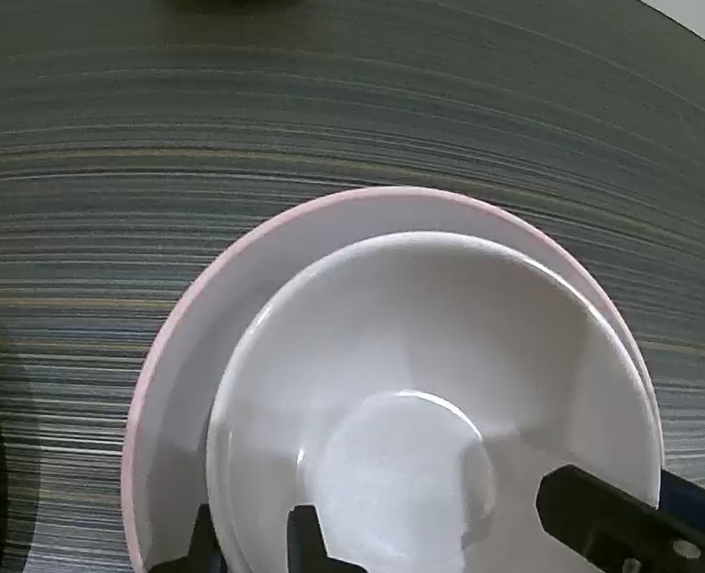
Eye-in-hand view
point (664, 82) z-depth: 364 mm
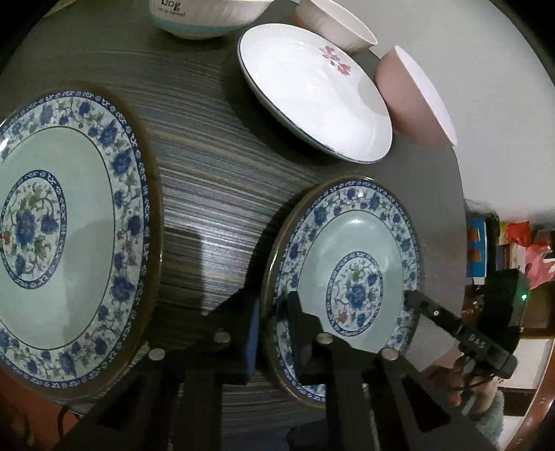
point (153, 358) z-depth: 60 mm
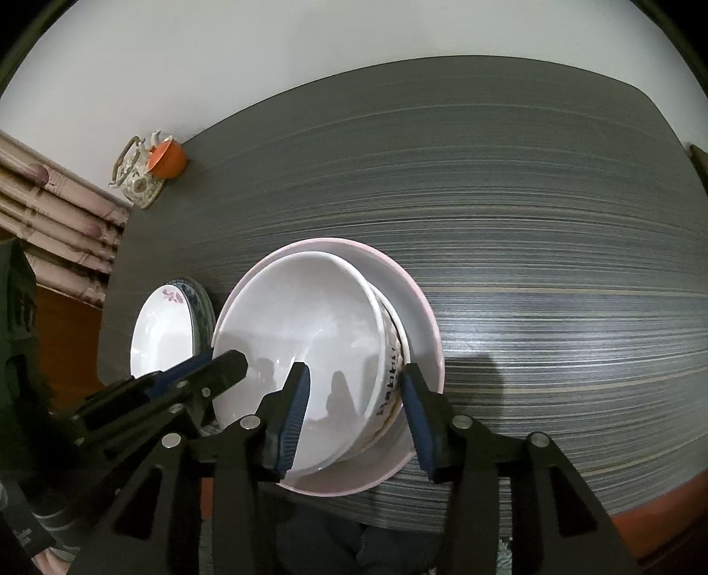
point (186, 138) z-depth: 467 mm
